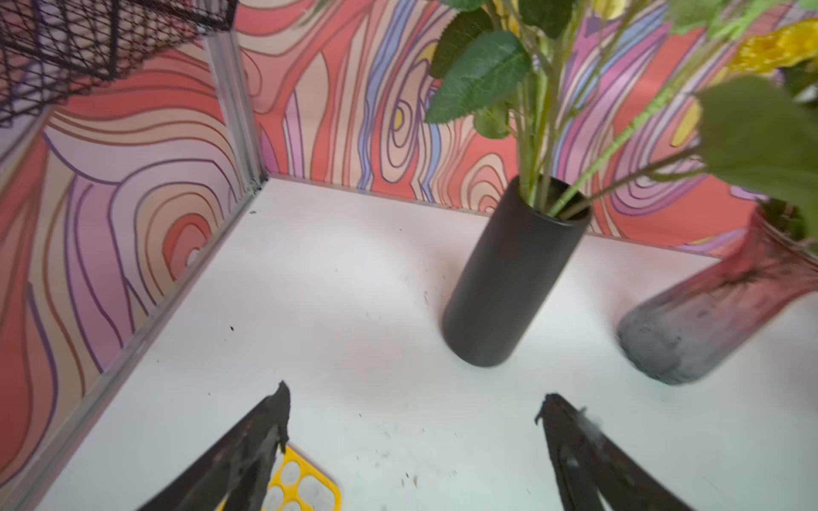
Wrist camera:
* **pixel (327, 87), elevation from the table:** 6.1 inches.
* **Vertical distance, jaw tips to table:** 9.1 inches.
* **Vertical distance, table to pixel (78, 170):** 5.7 inches.
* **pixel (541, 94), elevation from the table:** 11.0 inches.
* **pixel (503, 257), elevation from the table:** 6.4 inches.
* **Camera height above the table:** 13.2 inches.
